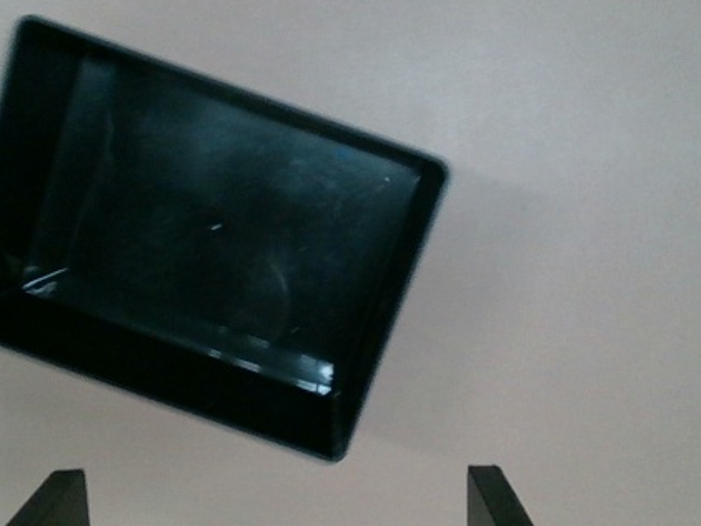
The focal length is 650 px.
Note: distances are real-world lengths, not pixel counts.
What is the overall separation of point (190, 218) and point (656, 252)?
39.9cm

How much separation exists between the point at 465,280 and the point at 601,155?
0.153m

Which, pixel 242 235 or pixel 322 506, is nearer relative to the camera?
pixel 242 235

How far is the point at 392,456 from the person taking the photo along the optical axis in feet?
1.950

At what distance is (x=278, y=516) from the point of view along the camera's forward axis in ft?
1.994

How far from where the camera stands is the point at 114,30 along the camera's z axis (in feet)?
1.721

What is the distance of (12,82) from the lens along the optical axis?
0.471 m

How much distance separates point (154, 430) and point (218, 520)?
107mm

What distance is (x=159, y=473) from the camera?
23.67 inches

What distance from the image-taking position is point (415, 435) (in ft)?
1.934

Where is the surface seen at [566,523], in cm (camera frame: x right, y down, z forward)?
(19.7, 23.8, 60.4)

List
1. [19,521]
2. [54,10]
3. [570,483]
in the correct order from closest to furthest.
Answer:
[19,521] < [54,10] < [570,483]

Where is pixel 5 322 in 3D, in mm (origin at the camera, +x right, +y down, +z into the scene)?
(-277, 47, 504)

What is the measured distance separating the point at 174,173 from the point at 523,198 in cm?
29.8

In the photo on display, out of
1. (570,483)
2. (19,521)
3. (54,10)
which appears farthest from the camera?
(570,483)

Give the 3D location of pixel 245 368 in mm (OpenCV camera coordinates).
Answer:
(-93, 93, 570)

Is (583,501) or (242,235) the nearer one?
(242,235)

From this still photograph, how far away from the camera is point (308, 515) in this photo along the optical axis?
60.7cm

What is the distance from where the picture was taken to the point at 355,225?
1.814ft

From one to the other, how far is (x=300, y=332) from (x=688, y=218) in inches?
13.47

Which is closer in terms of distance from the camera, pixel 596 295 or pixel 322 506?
pixel 596 295

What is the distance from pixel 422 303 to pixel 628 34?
0.277 m

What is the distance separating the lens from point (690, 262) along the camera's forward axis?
55.6cm
